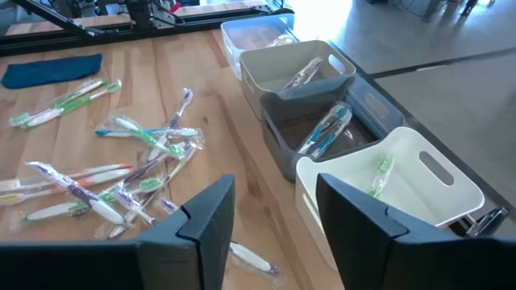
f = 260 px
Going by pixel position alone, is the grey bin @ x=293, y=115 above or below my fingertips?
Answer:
Above.
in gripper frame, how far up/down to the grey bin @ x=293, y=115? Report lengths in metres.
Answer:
Down: 0.07 m.
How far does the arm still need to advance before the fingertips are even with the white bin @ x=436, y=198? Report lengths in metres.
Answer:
0.22 m.
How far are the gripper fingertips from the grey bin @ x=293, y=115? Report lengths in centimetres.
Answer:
39 cm.
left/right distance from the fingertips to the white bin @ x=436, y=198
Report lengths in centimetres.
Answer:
Right: 24 cm.
